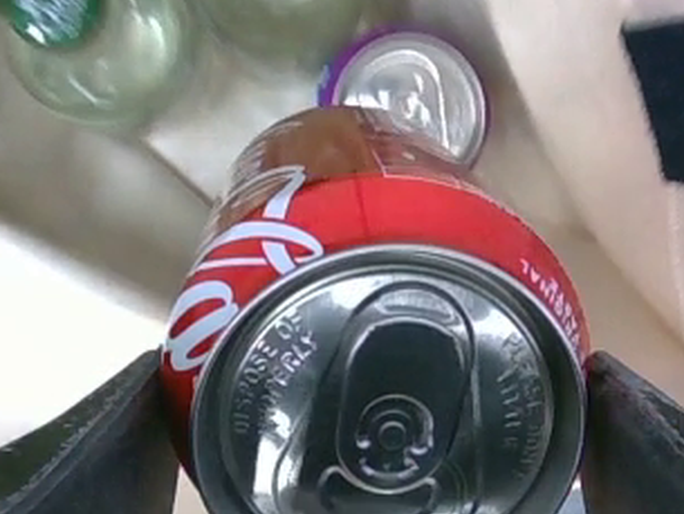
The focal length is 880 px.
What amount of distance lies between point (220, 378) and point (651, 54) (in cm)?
12.2

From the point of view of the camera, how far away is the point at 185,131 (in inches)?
16.31

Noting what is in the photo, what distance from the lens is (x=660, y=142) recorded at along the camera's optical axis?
19.9 centimetres

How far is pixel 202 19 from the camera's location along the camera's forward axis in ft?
1.01

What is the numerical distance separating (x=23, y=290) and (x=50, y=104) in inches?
2.81

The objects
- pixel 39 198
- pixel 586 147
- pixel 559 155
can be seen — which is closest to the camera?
pixel 586 147

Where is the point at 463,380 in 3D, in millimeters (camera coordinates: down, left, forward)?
(17, -17, 119)

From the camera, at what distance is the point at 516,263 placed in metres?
0.12

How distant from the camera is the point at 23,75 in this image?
28.9 cm

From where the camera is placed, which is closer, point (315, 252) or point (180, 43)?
point (315, 252)

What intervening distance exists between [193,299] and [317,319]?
18 millimetres

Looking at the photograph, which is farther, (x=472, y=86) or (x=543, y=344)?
(x=472, y=86)

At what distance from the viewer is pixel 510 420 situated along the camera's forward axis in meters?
0.12

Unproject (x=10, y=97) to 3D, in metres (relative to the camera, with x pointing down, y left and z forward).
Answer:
(-0.068, 0.141, 0.384)

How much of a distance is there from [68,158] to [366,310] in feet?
1.01

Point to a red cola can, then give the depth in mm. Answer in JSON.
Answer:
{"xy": [393, 450], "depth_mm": 120}

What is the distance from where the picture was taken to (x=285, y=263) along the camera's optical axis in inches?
4.61

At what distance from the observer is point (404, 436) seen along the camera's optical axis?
12.0 centimetres

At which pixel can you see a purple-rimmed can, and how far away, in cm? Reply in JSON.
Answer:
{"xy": [404, 88], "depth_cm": 30.6}
